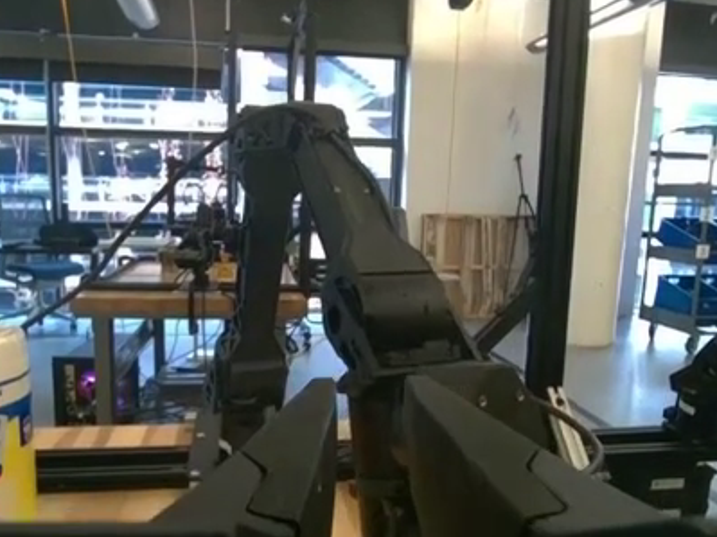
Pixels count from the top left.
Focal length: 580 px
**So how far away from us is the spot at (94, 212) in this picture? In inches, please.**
159.6 inches.

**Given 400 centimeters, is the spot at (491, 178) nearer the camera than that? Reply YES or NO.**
NO.

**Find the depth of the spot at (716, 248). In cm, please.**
420.8 centimeters.

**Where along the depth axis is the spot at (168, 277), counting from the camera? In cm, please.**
214.7 centimeters.

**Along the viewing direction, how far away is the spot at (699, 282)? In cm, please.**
413.6 centimeters.

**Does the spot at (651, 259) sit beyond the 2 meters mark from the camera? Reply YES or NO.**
YES.

